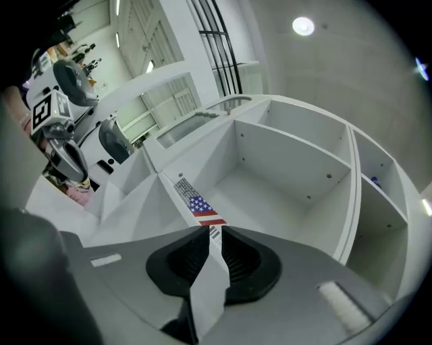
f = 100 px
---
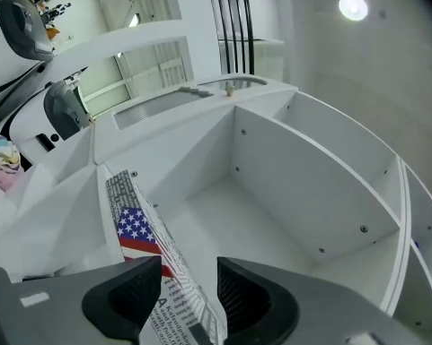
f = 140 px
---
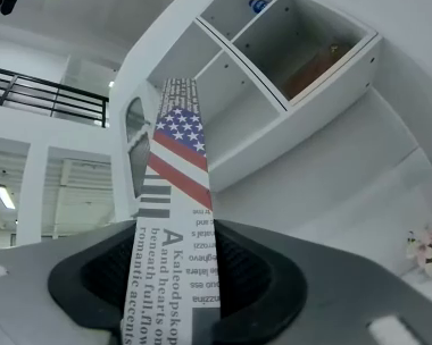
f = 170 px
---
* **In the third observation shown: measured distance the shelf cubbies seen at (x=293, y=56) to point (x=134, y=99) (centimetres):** 81.6
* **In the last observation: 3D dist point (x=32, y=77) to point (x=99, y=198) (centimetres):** 290.5
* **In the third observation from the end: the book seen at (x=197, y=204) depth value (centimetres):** 20.4
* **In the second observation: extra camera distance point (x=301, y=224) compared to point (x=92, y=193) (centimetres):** 11.6
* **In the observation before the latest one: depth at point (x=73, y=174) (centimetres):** 16.6
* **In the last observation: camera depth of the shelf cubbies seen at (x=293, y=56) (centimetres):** 58.5
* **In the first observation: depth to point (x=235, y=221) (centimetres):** 36.2
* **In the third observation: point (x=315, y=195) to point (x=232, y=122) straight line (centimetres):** 43.0
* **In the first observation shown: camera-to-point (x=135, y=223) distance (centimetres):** 27.5
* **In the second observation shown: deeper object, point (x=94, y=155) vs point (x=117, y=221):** point (x=94, y=155)
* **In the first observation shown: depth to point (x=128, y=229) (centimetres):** 26.1
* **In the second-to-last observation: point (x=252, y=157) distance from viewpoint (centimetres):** 37.2
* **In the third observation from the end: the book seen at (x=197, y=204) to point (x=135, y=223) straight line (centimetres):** 27.0
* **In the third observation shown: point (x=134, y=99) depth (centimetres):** 81.5
